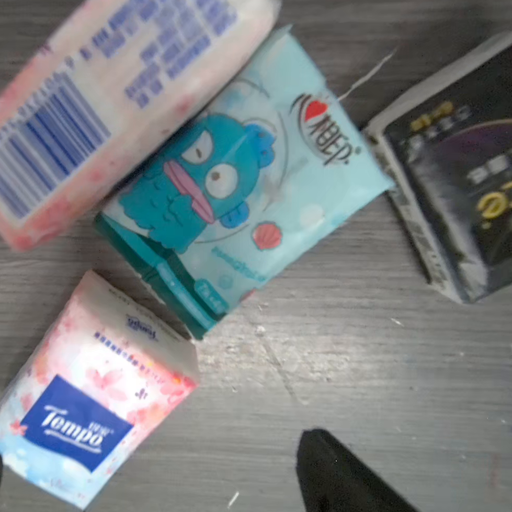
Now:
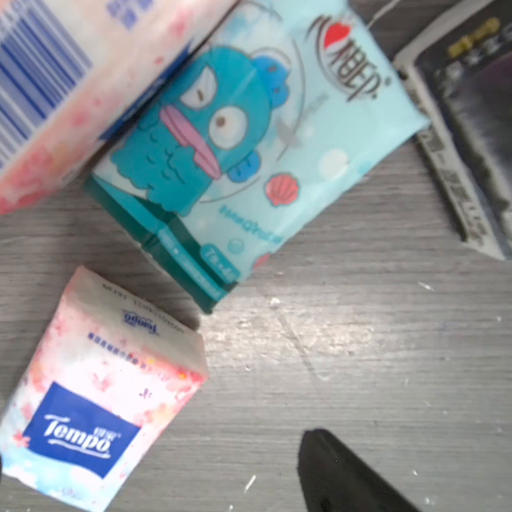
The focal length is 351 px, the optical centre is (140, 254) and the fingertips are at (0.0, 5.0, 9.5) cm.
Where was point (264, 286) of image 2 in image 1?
[251, 315]
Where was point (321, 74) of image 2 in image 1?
[302, 142]
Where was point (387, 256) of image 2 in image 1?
[362, 293]
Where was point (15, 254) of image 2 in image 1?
[24, 276]
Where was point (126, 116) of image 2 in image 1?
[134, 169]
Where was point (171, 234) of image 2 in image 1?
[169, 268]
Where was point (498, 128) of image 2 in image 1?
[453, 191]
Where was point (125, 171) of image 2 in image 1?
[131, 213]
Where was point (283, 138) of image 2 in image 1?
[269, 193]
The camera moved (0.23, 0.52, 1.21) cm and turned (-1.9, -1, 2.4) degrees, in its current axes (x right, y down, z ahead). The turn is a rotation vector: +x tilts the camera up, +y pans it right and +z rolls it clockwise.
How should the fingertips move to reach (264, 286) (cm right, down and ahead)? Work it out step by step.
Match in image 1: (251, 315)
Lens distortion: small, but non-square pixels can throw off triangulation
Depth ≈ 12.6 cm
Right of the camera = (x − centre x) × depth ÷ focal length = (264 − 140) × 12.6 ÷ 351 = 4.5 cm
Down from the camera = (y − centre y) × depth ÷ focal length = (286 − 254) × 12.6 ÷ 351 = 1.1 cm
Offset = (right, down, depth) − fingertips = (4.5, 1.1, 12.6) − (0.0, 5.0, 9.5) = (4.5, -3.9, 3.1) cm
Between the fingers? no
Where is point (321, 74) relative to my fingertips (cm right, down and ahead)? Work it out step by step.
Match in image 1: (302, 142)
Lens distortion: small
Without the rotation = (302, 142) rotated by (1.9, 1, -2.4) degrees = (306, 121)
Parallax in y = 121 − 74 = 47 px
Pixels from centre = 121 − 254 = -133 px
Depth = (focal length × move down − pixels from centre × move ahead) ÷ parallax = (351 × 0.52 − (-133) × 1.21) ÷ 47 = (182.52 − (-160.93)) ÷ 47 = 343.45 ÷ 47 = 7.3 cm
Right of the camera ≈ 3.8 cm
Down from the camera ≈ -3.5 cm
Offset = (right, down, depth) − fingertips = (3.8, -3.5, 7.3) − (0.0, 5.0, 9.5) = (3.8, -8.5, -2.2) cm
Between the fingers? no
